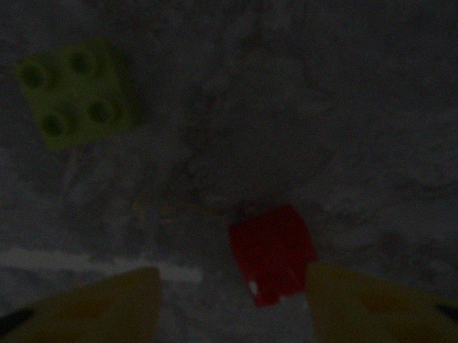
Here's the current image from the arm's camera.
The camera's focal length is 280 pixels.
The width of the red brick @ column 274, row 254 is 31 mm.
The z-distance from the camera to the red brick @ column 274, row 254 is 113 mm.
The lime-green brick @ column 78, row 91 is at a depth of 93 mm.
